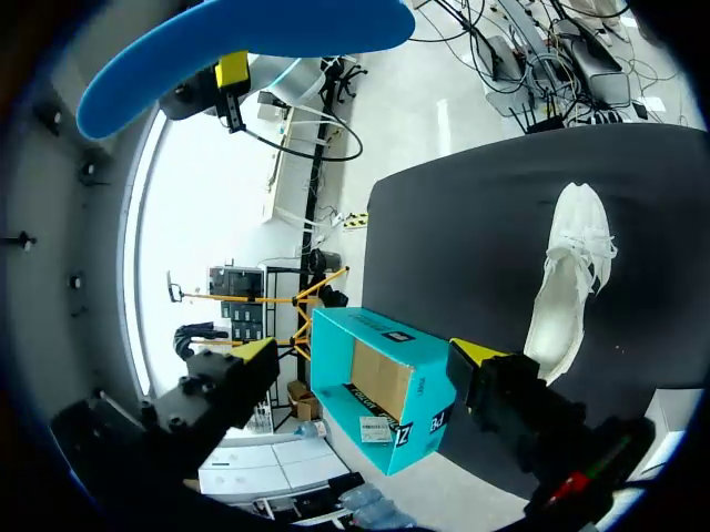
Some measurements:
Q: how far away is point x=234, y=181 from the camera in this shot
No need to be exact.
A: 2.6 meters.
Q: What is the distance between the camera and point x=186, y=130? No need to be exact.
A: 2.1 meters.
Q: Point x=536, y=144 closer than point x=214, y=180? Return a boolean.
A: True
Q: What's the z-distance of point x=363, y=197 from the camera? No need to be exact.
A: 2.2 meters.
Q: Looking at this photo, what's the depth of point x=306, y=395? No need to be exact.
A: 2.8 meters.
